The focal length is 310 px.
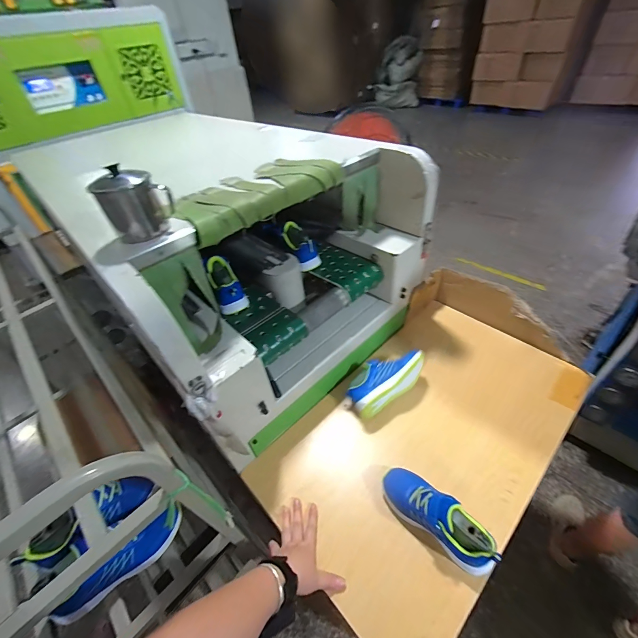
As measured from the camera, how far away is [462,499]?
0.638m

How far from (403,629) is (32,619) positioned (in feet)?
1.703

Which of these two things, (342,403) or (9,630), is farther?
(342,403)

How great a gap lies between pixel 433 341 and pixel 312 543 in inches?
25.17

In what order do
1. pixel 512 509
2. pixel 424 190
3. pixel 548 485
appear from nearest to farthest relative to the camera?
pixel 512 509 < pixel 424 190 < pixel 548 485

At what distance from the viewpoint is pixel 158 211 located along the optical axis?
518mm

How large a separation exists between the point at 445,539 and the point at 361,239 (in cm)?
69.2

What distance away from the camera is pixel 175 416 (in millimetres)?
1520

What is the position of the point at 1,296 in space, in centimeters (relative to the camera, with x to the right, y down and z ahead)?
(-103.3, -7.5, 101.5)

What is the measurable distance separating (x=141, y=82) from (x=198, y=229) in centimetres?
155.3

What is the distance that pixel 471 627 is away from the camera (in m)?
1.015

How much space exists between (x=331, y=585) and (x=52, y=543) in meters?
0.472

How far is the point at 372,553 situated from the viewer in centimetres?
58.6

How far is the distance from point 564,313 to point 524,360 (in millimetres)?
1588

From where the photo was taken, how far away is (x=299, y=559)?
548mm

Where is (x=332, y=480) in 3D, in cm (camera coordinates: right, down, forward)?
(2.9, 36.0, 69.4)

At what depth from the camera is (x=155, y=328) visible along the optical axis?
442mm

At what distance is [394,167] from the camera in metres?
0.766

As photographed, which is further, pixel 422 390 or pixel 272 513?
pixel 422 390

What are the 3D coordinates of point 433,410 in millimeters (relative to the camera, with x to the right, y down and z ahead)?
(290, 231, 788)

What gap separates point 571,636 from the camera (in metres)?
0.966

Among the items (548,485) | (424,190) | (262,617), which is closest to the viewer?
(262,617)

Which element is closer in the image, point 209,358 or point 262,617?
point 262,617
